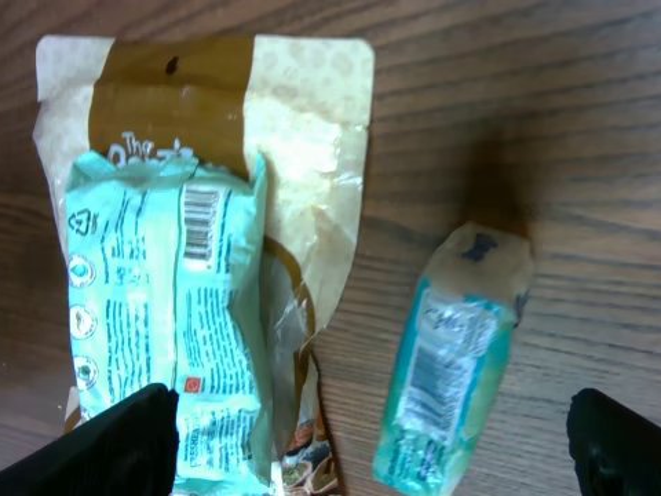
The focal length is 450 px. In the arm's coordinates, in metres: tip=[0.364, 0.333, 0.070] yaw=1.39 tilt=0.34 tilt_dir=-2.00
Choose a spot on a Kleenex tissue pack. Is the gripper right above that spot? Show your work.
Kleenex tissue pack: at (450, 361)
Going straight down, the gripper lands at: (412, 353)
Error right in the image: about 0.010 m
Error up in the image: about 0.001 m
Image right, in the arm's axes = (cos(yaw), sin(yaw)) = (cos(1.39), sin(1.39)) = (0.180, 0.984)
Image up, in the arm's axes = (-sin(yaw), cos(yaw)) = (-0.984, 0.180)
Move = error right * image right + error up * image up = 0.010 * (0.180, 0.984) + 0.001 * (-0.984, 0.180) = (0.001, 0.010) m
Goal = tip + move = (0.364, 0.333) + (0.001, 0.010) = (0.365, 0.343) m
Length of the move = sqrt(0.001^2 + 0.010^2) = 0.010 m
Lined up (within 0.02 m)? 0.010 < 0.02, so yes
